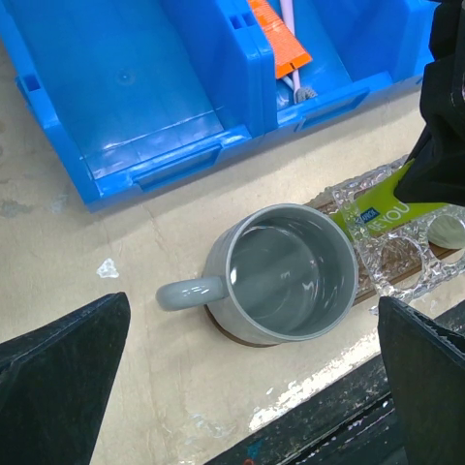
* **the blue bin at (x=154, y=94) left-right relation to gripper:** Left.
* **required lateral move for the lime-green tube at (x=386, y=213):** Right.
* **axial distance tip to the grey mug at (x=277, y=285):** 12.0 centimetres.
